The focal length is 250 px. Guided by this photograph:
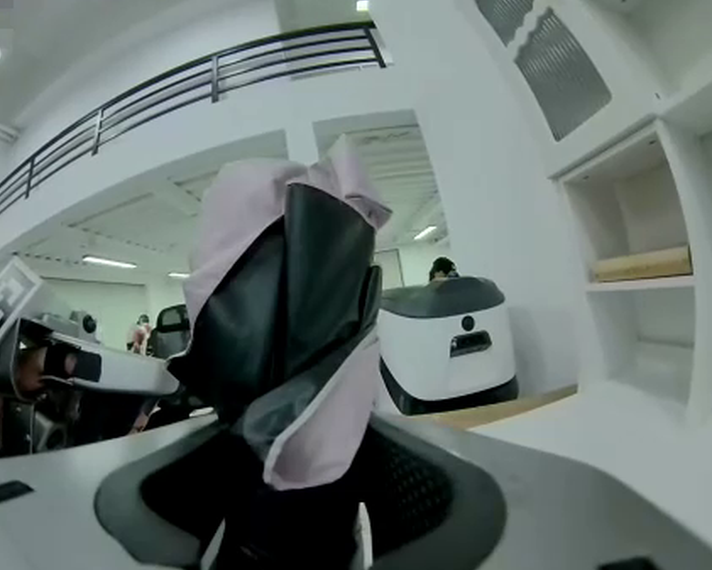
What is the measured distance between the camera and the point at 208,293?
0.082m

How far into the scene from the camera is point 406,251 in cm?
561.3

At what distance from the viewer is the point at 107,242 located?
2720 mm

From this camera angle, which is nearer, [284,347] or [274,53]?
[284,347]

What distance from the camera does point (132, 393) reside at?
13.0 centimetres

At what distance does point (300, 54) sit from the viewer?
6.336 feet

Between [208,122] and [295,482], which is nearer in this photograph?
[295,482]

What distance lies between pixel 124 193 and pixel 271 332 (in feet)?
9.679

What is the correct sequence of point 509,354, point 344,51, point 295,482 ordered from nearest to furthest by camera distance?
1. point 295,482
2. point 509,354
3. point 344,51

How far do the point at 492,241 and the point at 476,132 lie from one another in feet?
1.788

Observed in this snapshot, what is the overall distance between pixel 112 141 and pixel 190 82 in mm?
1073

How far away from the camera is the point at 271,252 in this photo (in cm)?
8.5

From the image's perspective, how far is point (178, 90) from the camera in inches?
70.61

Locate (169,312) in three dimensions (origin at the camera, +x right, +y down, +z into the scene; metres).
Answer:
(-1.260, 0.192, 1.442)

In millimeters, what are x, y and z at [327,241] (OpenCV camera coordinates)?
(-10, -16, 90)

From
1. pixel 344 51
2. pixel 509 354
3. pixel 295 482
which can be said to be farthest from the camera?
pixel 344 51

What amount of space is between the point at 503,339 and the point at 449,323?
254 millimetres

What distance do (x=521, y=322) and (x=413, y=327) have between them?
23.52 inches

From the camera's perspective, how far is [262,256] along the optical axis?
0.276 feet

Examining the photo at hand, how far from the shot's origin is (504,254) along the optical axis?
1.202 meters

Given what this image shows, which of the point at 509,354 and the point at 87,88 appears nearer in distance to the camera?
the point at 509,354

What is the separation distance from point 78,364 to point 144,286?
5.751 m

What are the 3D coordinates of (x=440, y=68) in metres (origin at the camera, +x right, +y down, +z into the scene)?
(0.558, -1.243, 1.254)
